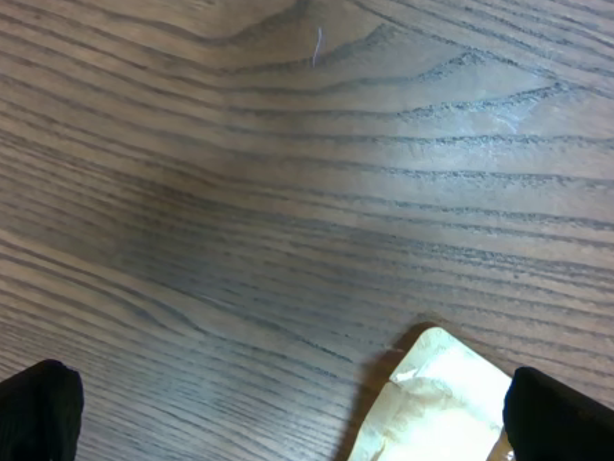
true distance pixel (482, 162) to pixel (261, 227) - 0.085 m
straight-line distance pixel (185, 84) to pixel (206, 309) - 0.088 m
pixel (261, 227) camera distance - 0.174 m
